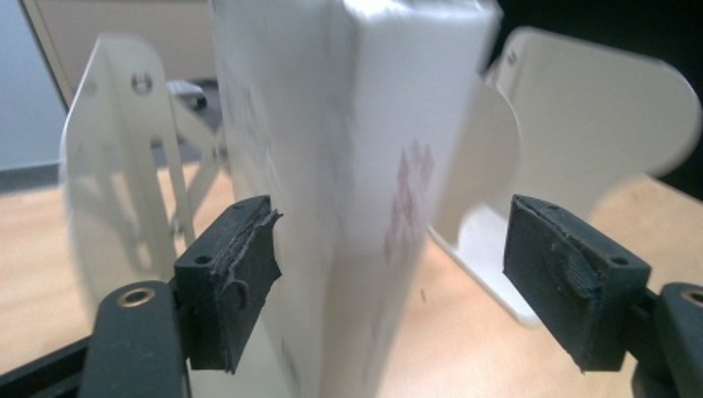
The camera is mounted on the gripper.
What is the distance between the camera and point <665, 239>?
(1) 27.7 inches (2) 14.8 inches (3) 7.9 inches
(2) 14.8 inches
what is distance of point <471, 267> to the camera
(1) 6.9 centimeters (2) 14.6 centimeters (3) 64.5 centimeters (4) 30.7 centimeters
(4) 30.7 centimeters
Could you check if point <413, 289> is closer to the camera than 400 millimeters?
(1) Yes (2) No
(1) Yes
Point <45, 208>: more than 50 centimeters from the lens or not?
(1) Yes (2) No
(2) No
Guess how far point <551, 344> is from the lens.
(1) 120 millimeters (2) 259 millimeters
(2) 259 millimeters
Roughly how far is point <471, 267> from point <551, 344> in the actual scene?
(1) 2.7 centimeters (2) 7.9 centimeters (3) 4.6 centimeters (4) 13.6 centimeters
(2) 7.9 centimeters
